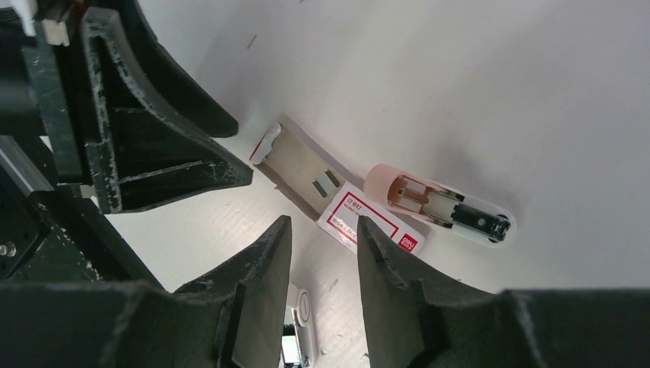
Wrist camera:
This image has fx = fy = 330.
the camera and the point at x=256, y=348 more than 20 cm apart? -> Nope
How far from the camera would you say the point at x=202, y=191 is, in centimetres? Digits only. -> 20.4
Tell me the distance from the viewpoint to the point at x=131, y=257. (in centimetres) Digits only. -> 28.9
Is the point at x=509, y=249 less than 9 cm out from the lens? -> Nope
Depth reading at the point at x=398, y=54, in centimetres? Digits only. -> 23.5
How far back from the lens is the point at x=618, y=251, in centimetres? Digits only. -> 20.4
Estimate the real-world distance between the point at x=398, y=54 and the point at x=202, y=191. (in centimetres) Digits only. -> 16.4
